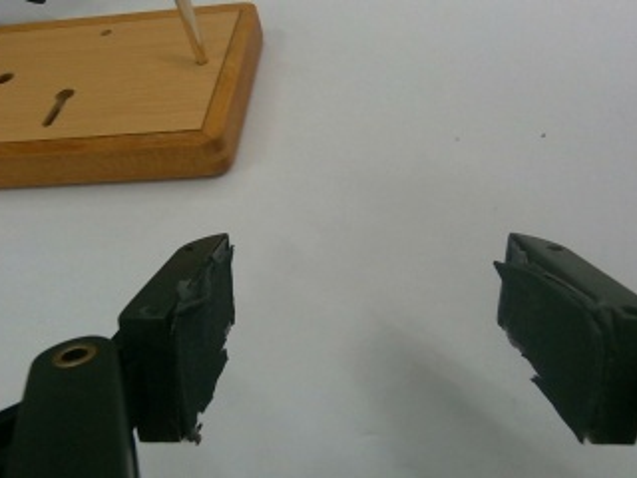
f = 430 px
the point at x=556, y=170 vs the thin light peg at x=190, y=32 nearer camera: The point at x=556, y=170.
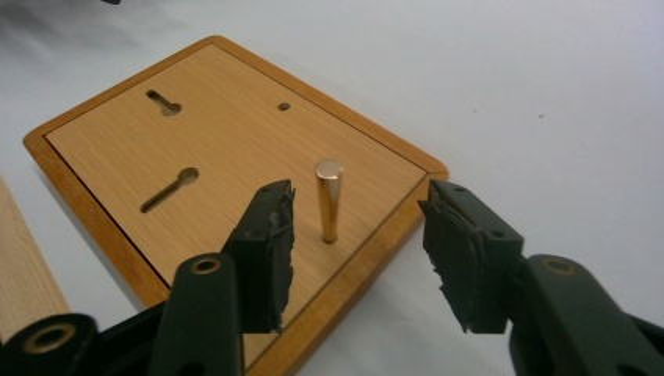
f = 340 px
the varnished wooden board at x=227, y=149 vs the point at x=113, y=298 nearer camera: The point at x=113, y=298.
